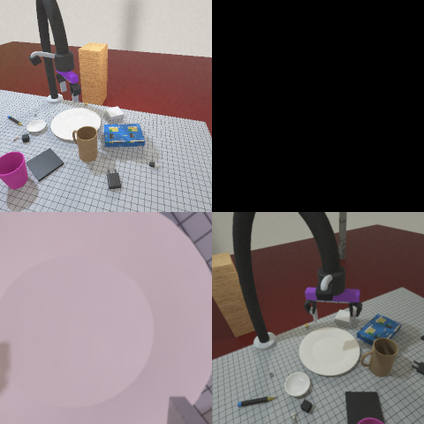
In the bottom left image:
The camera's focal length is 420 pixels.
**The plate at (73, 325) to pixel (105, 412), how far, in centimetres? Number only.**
8.3

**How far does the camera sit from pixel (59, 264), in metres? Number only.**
0.320

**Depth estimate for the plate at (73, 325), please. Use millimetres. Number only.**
336

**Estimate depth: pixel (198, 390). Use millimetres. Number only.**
354

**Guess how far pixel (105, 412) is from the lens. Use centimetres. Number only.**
36.0

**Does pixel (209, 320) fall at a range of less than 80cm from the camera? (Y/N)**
Y

